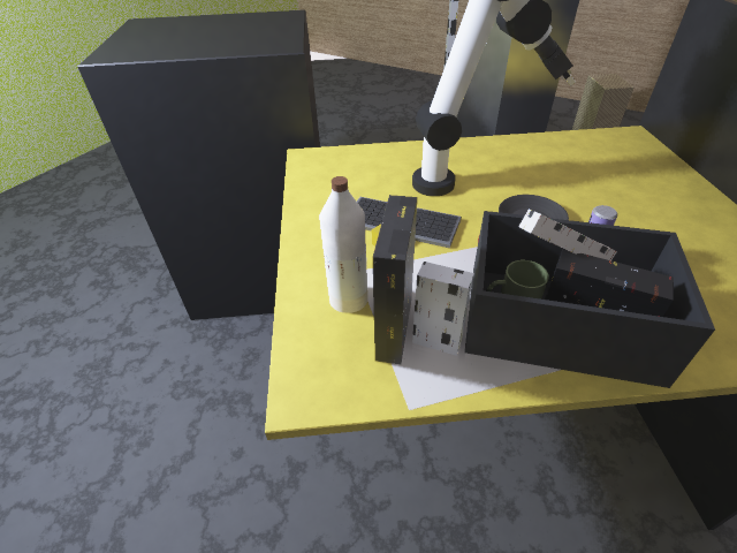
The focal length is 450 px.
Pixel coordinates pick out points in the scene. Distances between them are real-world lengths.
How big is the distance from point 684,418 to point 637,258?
92.3cm

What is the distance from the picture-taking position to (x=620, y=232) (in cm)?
92.6

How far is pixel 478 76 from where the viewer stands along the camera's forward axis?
2057 mm

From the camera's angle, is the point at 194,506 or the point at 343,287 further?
the point at 194,506

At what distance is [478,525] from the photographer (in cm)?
149.2

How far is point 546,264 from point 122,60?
138.3cm

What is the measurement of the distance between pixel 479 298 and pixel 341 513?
1094mm

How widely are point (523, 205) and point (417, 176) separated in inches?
12.42

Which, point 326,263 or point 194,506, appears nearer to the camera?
point 326,263

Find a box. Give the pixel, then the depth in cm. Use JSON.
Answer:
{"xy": [394, 278], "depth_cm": 73.8}

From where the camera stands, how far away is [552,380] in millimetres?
863

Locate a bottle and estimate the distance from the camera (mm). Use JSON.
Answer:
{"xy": [344, 249], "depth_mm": 875}

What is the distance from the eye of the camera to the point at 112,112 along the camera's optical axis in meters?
1.478

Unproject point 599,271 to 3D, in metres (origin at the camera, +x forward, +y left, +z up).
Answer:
(0.835, -0.428, 0.010)

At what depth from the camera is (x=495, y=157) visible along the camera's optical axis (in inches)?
58.60

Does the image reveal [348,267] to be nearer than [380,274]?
No

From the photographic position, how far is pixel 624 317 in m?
0.754

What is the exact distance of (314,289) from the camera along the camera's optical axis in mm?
1059

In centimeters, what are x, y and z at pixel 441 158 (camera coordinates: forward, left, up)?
(127.2, -20.6, 33.3)
